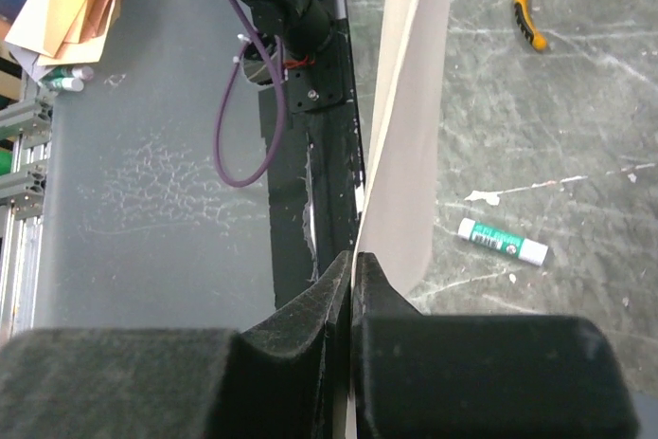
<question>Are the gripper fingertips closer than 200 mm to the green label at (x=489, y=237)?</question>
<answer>no</answer>
